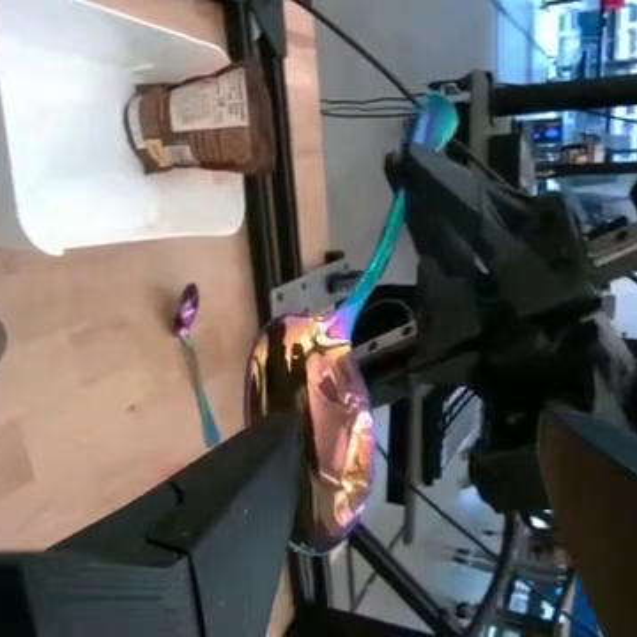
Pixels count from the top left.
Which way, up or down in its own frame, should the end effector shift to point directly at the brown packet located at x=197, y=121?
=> up
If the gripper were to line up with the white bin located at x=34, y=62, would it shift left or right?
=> left
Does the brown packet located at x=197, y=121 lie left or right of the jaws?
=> left
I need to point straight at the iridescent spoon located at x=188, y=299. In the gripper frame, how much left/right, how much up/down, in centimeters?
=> left by 15.9 centimetres; down by 9.3 centimetres
